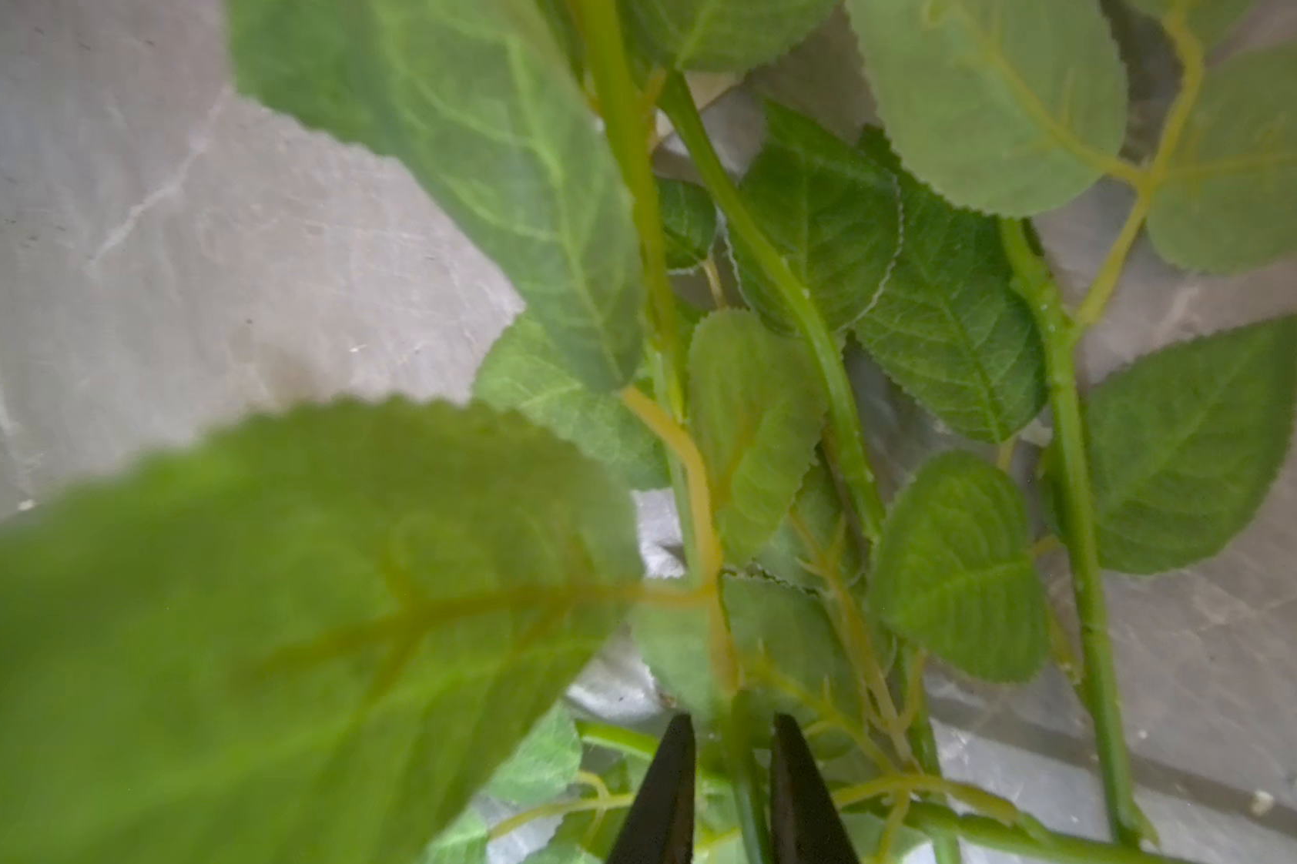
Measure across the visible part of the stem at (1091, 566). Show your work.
Real span ~ 10.5 cm
Opposite edges: (1034, 252), (1141, 841)
Span in the image = sqrt((1141 - 1034)**2 + (841 - 252)**2) = 599 px
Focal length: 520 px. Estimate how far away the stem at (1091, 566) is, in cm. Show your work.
Distance from the camera = focal length * real span / span in the image = 520 * 10.5 / 599 = 9.1 cm
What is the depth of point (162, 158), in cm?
13.8
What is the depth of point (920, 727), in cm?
9.9
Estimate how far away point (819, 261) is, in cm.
9.8
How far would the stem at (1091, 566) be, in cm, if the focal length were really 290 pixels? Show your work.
Distance from the camera = focal length * real span / span in the image = 290 * 10.5 / 599 = 5.1 cm
